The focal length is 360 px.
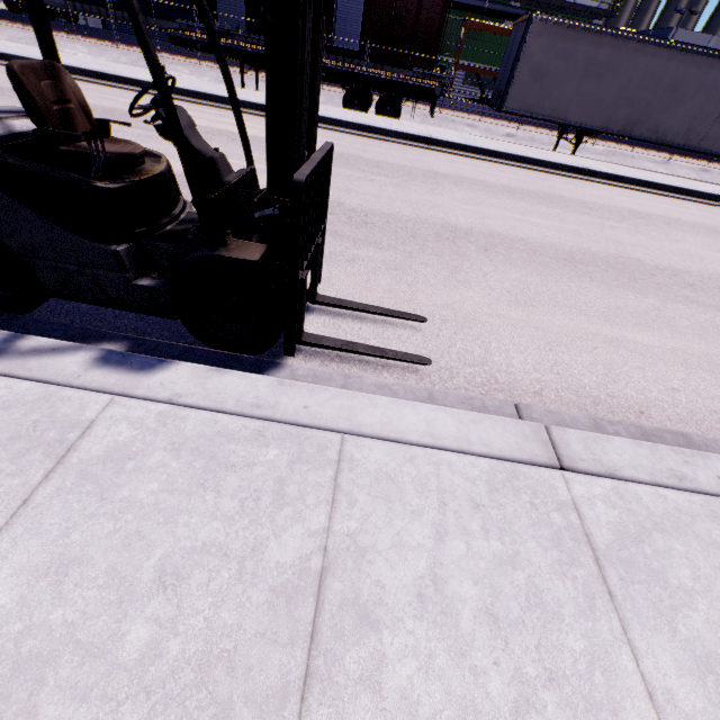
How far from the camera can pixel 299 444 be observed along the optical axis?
74.7 inches

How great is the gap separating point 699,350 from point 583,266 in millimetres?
1967

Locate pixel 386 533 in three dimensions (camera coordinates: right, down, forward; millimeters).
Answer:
(118, 779, 1613)

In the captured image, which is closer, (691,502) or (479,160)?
(691,502)

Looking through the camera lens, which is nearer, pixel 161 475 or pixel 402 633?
pixel 402 633

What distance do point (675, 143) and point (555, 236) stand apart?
13.2 meters

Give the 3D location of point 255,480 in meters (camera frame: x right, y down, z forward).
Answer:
(-0.49, 0.57, 1.71)

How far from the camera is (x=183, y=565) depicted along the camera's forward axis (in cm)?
140

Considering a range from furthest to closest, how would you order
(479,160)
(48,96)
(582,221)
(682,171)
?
1. (682,171)
2. (479,160)
3. (582,221)
4. (48,96)

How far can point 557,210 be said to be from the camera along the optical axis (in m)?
7.65

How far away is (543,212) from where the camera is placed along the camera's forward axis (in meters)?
7.40

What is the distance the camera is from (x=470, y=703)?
122 cm

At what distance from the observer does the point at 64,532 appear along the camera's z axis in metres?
1.42

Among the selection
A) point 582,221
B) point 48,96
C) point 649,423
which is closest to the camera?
point 48,96

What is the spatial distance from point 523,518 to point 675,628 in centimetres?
67

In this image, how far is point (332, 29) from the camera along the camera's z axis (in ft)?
74.0

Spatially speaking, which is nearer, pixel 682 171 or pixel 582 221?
pixel 582 221

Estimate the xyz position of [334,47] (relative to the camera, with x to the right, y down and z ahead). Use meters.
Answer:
(-1.46, -18.06, 20.83)

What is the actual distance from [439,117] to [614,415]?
19.8m

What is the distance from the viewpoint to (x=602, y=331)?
3.92 metres

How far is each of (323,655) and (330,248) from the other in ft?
13.2

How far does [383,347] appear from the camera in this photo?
3.09 meters

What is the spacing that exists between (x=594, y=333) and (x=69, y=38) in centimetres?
2732
